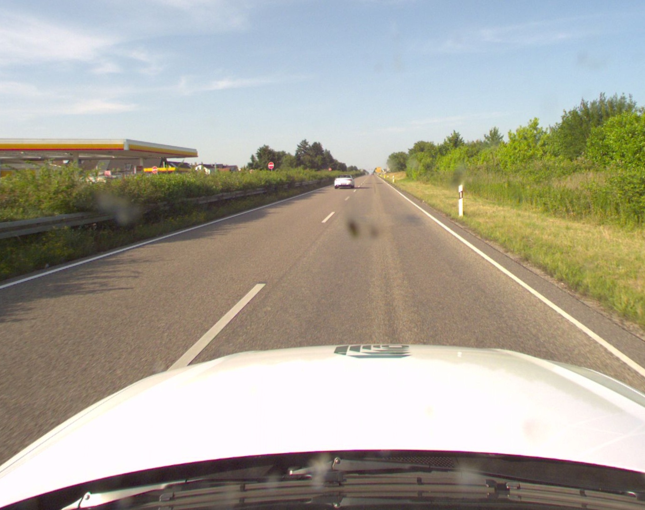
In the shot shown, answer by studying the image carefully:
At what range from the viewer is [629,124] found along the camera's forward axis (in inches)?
1017

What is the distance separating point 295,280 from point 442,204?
14088mm

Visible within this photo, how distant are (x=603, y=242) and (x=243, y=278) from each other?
7.64m

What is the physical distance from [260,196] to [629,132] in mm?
22568

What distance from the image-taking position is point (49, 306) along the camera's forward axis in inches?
235

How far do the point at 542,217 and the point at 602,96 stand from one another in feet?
74.1

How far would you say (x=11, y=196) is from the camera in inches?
395

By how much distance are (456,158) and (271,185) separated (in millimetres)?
30530

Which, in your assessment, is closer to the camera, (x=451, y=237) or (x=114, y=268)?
(x=114, y=268)

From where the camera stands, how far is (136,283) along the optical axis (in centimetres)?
700

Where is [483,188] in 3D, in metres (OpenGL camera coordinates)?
(10.31, 4.14, -28.02)

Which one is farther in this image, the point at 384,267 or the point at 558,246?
the point at 558,246

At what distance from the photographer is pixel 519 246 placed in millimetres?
8870

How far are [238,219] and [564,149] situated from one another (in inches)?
1118

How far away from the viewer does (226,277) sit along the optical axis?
7.26 meters

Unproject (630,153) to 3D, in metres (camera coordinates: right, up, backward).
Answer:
(18.53, 5.90, -25.25)

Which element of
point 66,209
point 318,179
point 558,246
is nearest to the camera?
point 558,246

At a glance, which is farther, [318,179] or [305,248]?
[318,179]

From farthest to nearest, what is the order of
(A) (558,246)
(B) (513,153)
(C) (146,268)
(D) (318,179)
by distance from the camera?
(D) (318,179)
(B) (513,153)
(A) (558,246)
(C) (146,268)

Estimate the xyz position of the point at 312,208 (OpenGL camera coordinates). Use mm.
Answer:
(-377, 2132, -20727)

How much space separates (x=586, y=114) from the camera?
3027 centimetres

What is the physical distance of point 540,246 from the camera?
8969 millimetres

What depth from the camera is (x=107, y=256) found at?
368 inches
